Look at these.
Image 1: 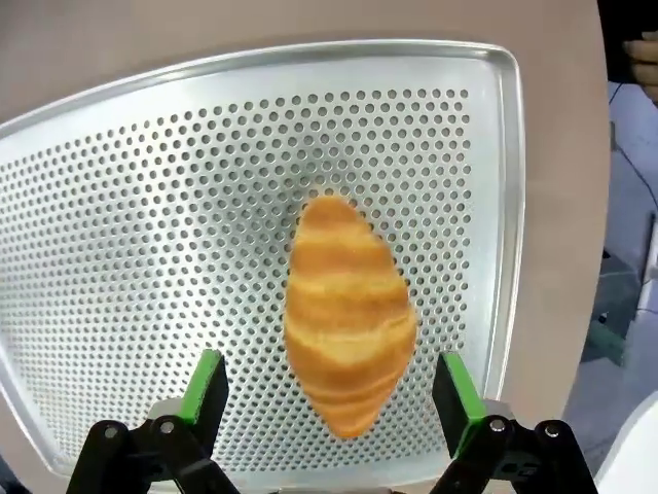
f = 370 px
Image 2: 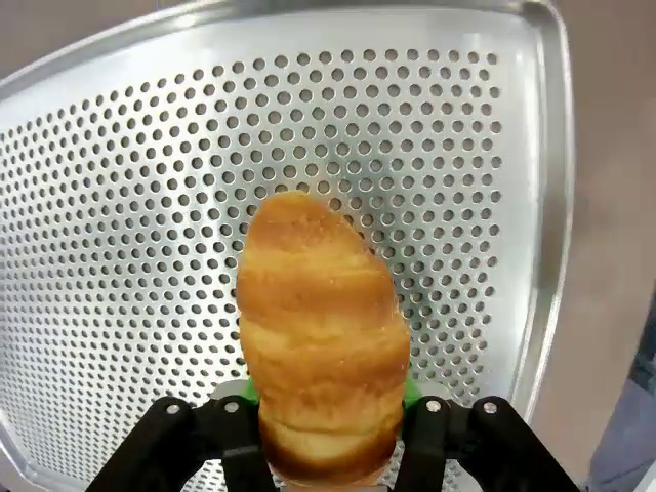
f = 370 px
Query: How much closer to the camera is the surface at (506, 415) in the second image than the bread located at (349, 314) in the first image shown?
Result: 74 millimeters
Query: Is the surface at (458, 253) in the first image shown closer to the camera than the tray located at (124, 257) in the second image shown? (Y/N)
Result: N
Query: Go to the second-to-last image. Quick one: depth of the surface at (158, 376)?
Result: 224 millimeters
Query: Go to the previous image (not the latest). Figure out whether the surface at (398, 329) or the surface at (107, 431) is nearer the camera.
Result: The surface at (107, 431)
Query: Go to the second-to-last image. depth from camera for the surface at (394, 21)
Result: 167 millimeters
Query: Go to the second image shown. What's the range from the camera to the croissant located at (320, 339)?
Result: 94 millimeters
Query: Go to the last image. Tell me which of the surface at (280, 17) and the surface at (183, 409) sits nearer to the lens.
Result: The surface at (183, 409)
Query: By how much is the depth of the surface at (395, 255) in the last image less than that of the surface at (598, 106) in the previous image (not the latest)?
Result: 36 millimeters
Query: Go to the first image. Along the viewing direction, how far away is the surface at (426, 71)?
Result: 175 millimeters
